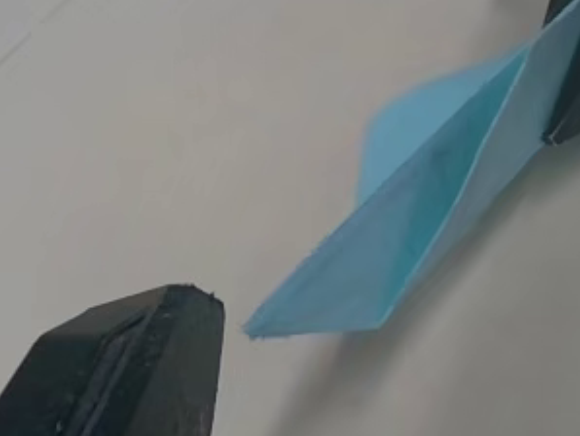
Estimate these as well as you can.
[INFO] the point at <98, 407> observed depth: 2.7 inches.
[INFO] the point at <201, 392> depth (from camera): 3.7 inches.
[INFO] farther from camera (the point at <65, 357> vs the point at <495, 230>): The point at <495, 230>.
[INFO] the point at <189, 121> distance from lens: 10.9 inches.
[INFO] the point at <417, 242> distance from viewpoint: 7.6 inches.
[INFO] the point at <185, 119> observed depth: 11.0 inches.
